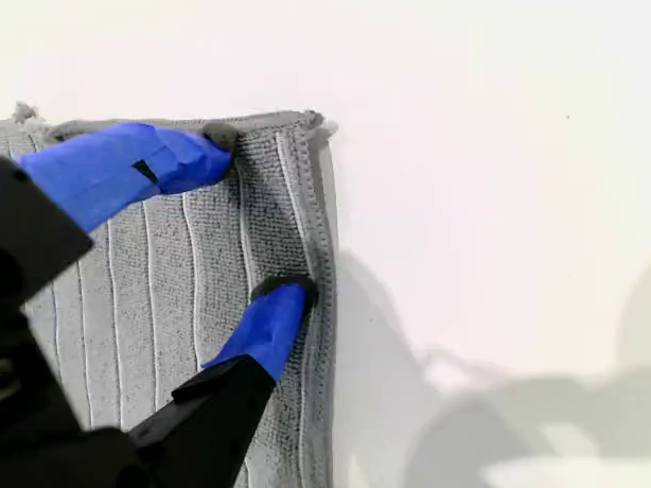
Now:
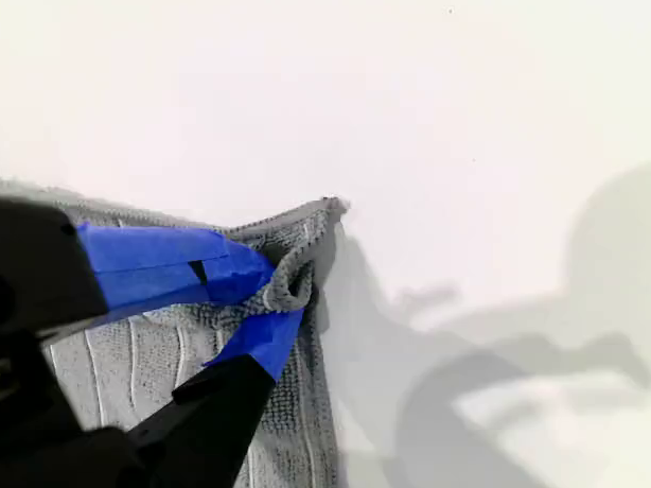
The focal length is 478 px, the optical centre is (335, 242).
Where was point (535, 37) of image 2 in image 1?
out of view
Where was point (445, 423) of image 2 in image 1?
out of view
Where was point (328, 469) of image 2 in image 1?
out of view
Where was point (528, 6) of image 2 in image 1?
out of view
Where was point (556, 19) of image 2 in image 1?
out of view
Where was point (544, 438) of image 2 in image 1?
out of view
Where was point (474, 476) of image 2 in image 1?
out of view
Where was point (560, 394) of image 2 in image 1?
out of view
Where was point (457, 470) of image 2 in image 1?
out of view
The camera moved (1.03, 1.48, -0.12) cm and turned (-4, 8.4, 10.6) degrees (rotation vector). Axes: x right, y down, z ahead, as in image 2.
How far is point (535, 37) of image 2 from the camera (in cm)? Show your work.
In image 1: out of view, so can't triangulate
Estimated depth ≈ 10.6 cm
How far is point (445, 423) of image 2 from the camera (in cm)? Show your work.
In image 1: out of view, so can't triangulate
Estimated depth ≈ 14.4 cm
